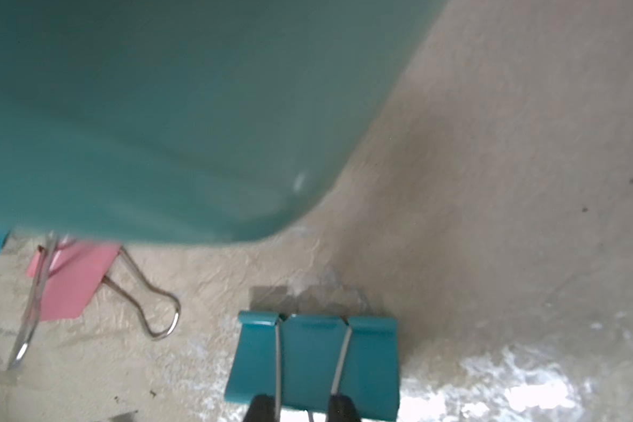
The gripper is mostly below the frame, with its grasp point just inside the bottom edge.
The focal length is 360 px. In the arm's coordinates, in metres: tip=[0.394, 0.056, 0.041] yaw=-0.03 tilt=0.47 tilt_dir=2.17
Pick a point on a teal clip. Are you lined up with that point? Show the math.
Teal clip: at (314, 363)
Where the gripper would land: (310, 403)
Error right in the picture: about -0.001 m
Error up in the picture: about 0.008 m
Picture right, in the arm's axes = (cos(yaw), sin(yaw)) = (cos(-0.03), sin(-0.03)) = (1.000, -0.030)
Picture up, in the arm's axes = (-sin(yaw), cos(yaw)) = (0.030, 1.000)
Move = error right * picture right + error up * picture up = -0.001 * (1.000, -0.030) + 0.008 * (0.030, 1.000) = (-0.001, 0.008) m
New position = tip + move = (0.394, 0.056) + (-0.001, 0.008) = (0.393, 0.064) m
Length of the move = sqrt((-0.001)^2 + 0.008^2) = 0.008 m
Lined up (within 0.02 m)? 0.008 < 0.02, so yes
